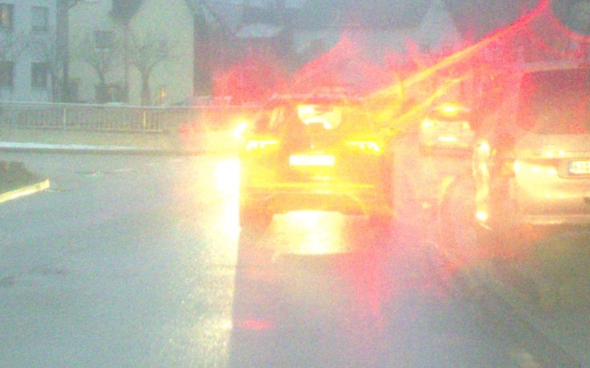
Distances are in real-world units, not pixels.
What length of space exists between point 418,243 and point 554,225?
5.56 m

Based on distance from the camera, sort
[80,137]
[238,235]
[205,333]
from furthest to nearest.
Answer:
[80,137] > [238,235] > [205,333]

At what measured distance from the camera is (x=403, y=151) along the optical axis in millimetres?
26582

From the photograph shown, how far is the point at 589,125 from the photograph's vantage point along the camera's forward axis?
21121mm

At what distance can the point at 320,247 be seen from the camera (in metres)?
26.5

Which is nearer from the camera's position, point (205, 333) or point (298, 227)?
point (205, 333)

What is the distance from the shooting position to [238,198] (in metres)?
26.5

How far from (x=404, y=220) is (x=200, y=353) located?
12.9 metres

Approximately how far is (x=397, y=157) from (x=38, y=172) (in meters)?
12.8

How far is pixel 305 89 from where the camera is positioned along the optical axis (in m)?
26.5

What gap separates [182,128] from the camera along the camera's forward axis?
57.1m

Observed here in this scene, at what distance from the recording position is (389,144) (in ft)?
87.2

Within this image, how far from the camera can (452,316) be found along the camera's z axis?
16.8m

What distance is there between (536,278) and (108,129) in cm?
3875

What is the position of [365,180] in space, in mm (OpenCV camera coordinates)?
(804, -42, 26566)

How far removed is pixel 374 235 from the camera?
26.5 metres

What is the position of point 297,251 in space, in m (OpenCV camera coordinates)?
(0.03, 0.76, 26.56)

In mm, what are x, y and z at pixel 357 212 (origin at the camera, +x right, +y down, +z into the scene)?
(719, 320, 26542)

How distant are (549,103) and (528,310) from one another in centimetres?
430

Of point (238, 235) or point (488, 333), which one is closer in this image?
point (488, 333)

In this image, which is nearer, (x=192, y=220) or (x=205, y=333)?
(x=205, y=333)

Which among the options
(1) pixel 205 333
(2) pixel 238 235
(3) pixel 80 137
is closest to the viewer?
(1) pixel 205 333

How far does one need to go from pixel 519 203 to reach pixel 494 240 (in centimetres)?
41
